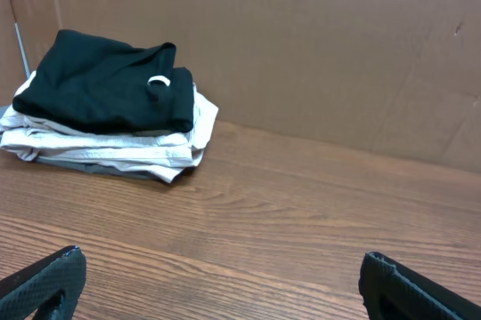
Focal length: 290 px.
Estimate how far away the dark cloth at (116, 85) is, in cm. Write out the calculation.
Physical size: about 21.3 cm
Edges: (35, 75), (193, 95)
Apparent size = sqrt((193 - 35)^2 + (95 - 75)^2) = 159 px
Depth = focal length * physical size / apparent size = 290 * 21.3 / 159 = 38.8 cm
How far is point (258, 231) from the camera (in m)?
0.35
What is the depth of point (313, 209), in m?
0.41
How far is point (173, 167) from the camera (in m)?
0.39
